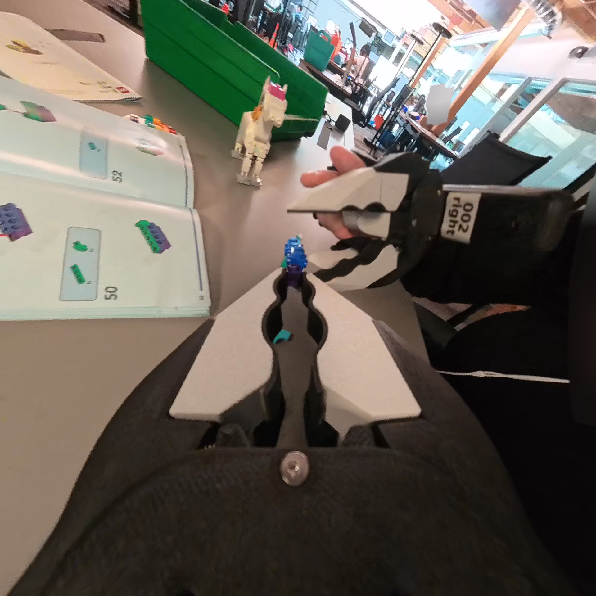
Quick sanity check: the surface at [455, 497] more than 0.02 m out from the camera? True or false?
True.
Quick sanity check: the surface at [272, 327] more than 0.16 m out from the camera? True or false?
False.
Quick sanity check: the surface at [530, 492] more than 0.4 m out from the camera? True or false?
False.
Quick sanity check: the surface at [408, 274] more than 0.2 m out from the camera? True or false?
True.
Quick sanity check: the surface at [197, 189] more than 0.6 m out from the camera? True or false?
False.
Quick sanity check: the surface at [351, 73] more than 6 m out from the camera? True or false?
False.
